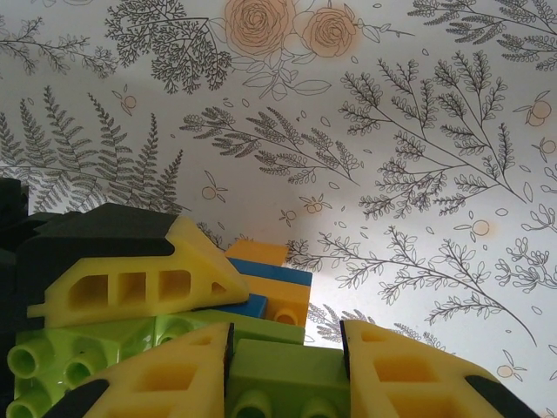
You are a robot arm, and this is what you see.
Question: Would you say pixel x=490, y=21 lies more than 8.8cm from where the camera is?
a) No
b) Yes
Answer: b

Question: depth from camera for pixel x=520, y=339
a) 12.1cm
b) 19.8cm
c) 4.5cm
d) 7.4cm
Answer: b

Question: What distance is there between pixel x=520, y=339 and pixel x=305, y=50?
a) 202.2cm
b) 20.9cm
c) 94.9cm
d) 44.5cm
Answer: b

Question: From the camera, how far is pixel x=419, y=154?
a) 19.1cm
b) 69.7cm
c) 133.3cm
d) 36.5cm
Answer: a

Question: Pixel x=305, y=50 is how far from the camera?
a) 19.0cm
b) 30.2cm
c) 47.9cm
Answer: a

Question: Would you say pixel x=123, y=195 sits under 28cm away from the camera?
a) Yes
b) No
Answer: a

